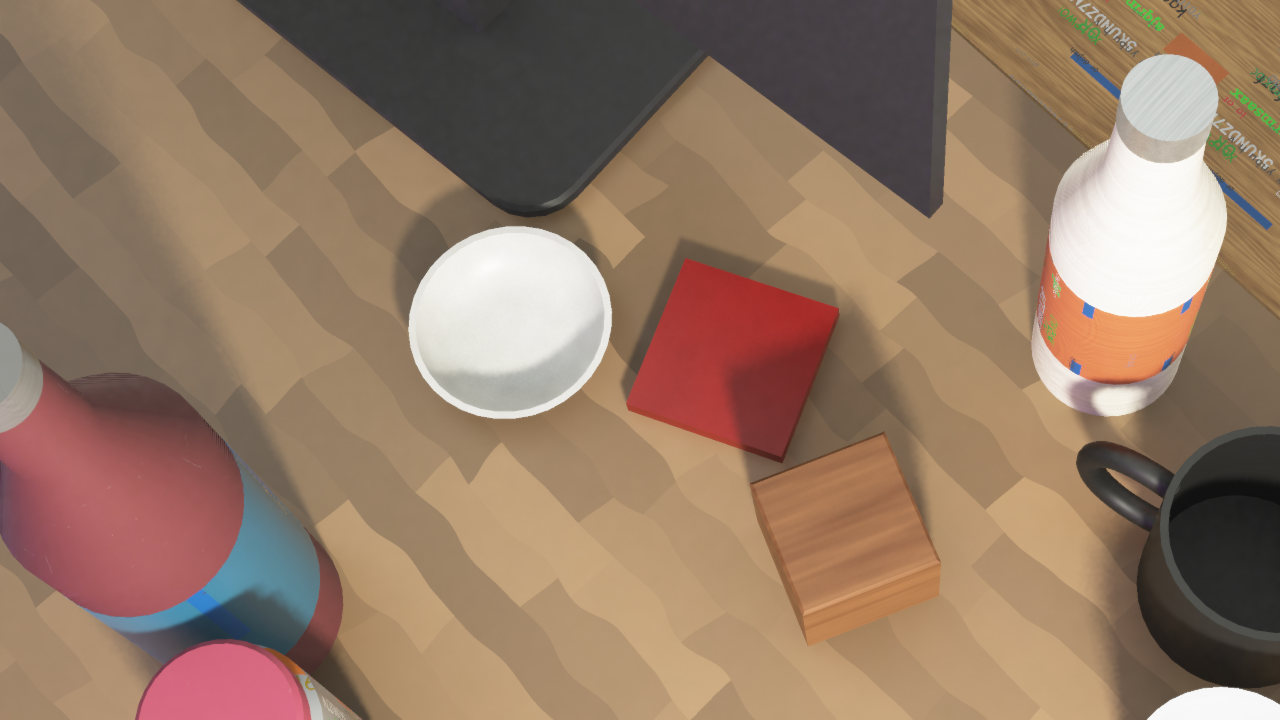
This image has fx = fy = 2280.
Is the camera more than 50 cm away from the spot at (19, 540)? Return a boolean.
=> True
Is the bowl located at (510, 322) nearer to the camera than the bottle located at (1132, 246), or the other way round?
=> The bottle
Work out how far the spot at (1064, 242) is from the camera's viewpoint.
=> Roughly 79.6 cm
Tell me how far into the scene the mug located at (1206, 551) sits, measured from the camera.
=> Roughly 89.2 cm
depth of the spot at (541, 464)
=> Roughly 93.7 cm
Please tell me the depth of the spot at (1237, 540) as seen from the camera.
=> Roughly 89.2 cm
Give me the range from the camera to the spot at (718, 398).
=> Roughly 92.9 cm
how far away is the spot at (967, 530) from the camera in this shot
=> Roughly 90.9 cm
